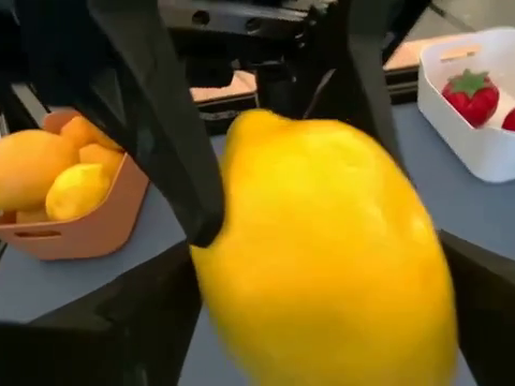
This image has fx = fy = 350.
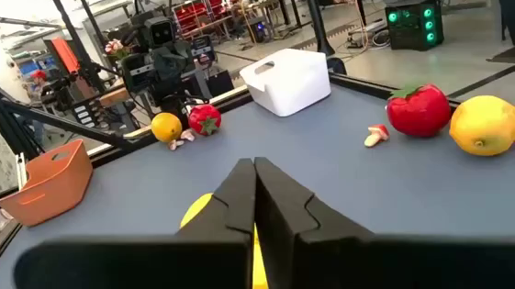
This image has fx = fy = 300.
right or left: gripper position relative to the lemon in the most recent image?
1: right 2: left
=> 2: left
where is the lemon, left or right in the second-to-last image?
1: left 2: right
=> 1: left
